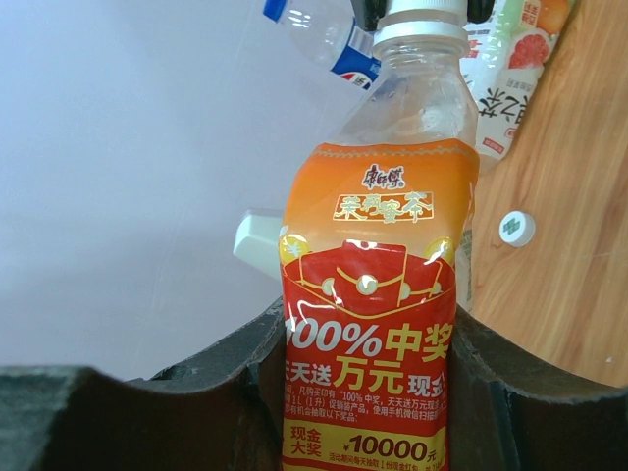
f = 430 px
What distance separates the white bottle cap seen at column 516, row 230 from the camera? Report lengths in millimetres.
about 360 mm
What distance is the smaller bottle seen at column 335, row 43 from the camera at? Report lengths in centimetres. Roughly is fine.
about 50 cm
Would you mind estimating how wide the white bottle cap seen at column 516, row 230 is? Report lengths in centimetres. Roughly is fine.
about 3 cm
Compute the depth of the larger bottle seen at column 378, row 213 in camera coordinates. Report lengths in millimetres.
about 99 mm
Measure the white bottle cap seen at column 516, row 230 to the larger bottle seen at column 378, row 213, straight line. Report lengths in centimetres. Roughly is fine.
about 29 cm
